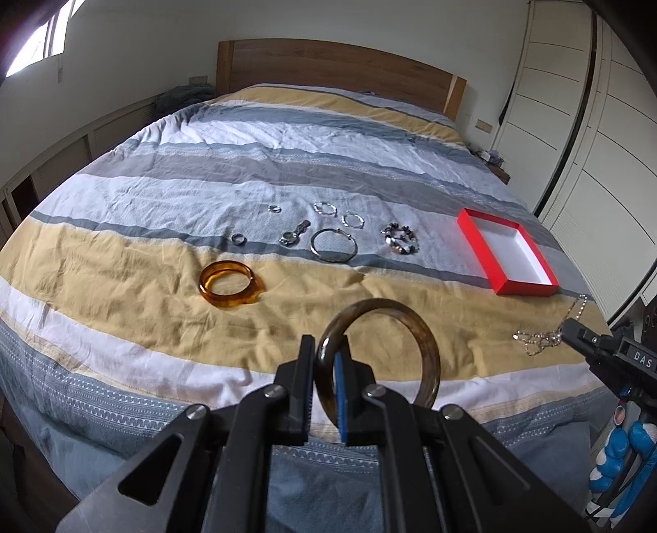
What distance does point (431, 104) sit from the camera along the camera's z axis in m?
1.460

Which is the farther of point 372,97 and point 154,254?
point 372,97

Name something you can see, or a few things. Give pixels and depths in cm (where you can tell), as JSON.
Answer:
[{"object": "bed", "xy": [123, 311], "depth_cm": 23.9}, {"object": "dark brown bangle", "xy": [414, 328]}, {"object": "amber bangle", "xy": [229, 287]}]

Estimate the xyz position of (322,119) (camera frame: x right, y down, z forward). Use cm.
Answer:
(-1.1, -71.8, 99.3)

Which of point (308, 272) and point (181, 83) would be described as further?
point (181, 83)

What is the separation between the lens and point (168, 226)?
352 millimetres

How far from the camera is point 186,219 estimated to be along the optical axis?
371 millimetres

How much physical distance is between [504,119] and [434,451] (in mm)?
2486

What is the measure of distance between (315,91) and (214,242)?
1.375 meters

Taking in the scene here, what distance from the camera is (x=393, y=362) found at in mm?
257

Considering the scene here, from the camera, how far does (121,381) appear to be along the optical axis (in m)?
0.185

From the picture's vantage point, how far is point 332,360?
10.6 centimetres

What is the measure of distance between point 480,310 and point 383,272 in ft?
0.542

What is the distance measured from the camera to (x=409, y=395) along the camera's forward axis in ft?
0.761

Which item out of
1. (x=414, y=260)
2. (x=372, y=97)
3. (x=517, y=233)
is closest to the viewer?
(x=414, y=260)

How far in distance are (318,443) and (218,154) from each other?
0.678 meters

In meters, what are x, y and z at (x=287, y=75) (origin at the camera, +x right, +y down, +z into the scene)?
(-0.271, -1.436, 1.363)

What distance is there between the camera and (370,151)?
760 mm
